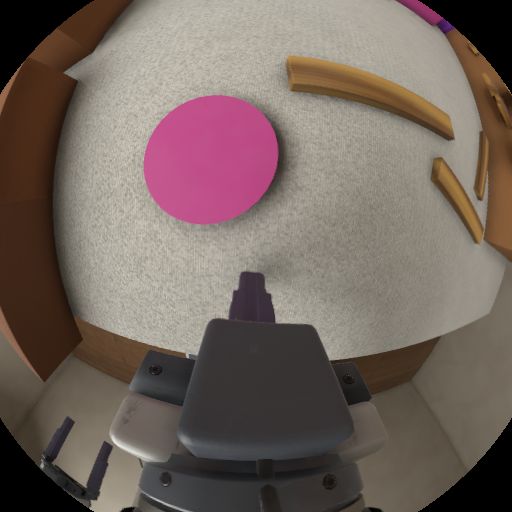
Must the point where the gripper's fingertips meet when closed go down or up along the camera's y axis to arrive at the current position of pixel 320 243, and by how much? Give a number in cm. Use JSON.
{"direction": "up", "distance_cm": 3.5}

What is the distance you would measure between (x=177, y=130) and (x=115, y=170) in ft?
0.31

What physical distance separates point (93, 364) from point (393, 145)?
9.125 ft

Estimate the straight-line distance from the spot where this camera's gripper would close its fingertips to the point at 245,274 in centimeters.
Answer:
1.4

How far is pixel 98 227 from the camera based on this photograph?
167mm

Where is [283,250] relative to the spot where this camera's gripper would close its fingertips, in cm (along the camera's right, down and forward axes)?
(3.2, -2.8, 1.4)

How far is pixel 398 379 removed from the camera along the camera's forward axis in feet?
4.71

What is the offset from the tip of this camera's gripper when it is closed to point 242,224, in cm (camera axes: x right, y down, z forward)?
(-0.9, -5.2, 0.5)

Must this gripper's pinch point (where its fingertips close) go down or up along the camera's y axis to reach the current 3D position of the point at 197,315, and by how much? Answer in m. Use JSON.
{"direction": "down", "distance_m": 0.048}

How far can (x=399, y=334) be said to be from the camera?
0.23m

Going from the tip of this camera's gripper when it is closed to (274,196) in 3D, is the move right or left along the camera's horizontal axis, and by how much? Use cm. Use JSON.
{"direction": "right", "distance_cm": 2.2}

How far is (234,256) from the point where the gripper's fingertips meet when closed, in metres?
0.03

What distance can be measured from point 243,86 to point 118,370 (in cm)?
228.0

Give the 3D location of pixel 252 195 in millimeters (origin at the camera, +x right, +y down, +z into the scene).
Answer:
(-3, -50, 146)

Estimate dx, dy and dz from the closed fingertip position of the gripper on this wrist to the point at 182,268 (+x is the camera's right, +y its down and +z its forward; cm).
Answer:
(-7.4, -0.9, 1.7)

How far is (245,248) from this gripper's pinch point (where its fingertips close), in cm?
3.2

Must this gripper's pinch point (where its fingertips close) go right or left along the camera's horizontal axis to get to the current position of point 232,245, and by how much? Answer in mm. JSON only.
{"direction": "left", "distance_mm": 19}

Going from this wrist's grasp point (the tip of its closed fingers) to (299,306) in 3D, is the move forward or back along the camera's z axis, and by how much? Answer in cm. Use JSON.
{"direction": "forward", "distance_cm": 3.3}

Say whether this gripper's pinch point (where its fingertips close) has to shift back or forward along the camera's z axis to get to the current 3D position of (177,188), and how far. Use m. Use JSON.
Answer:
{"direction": "back", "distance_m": 0.025}

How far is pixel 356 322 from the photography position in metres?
0.21
